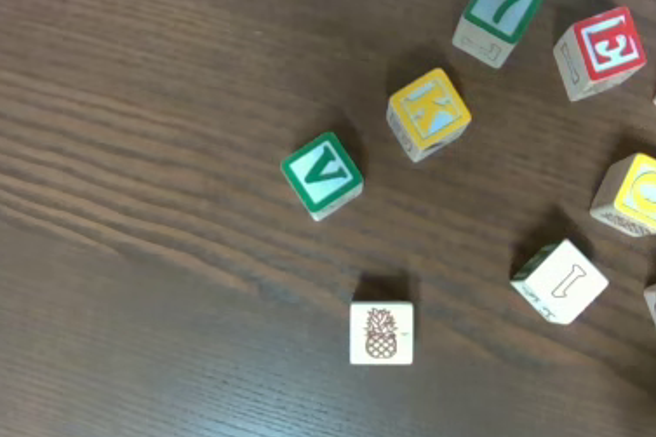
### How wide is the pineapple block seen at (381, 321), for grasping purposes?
3.0 cm

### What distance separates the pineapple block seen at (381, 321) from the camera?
27.2 cm

